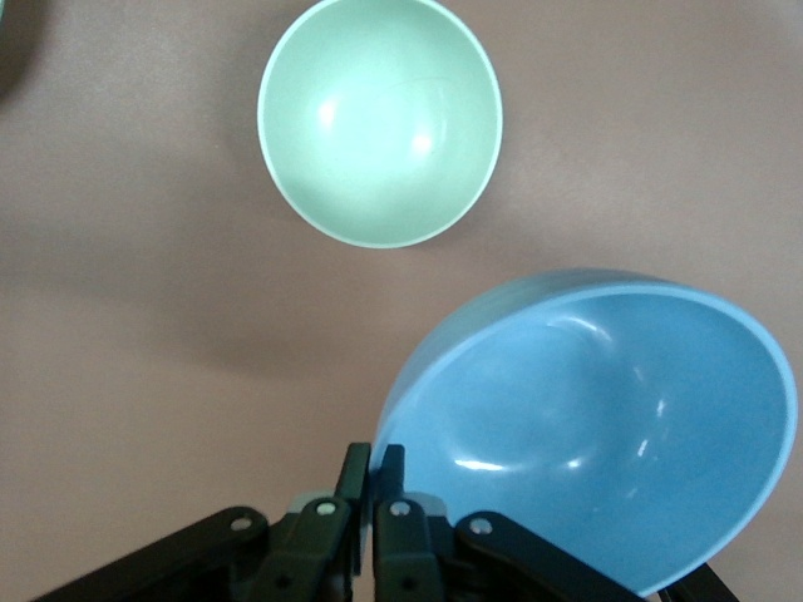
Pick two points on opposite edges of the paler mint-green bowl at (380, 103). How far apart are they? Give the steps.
Physical size ≈ 13.4 cm
Opposite edges: (257, 124), (501, 124)
Apparent size = 501 - 257 = 244 px
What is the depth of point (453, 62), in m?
0.28
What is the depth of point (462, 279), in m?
0.36
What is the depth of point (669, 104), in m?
0.35
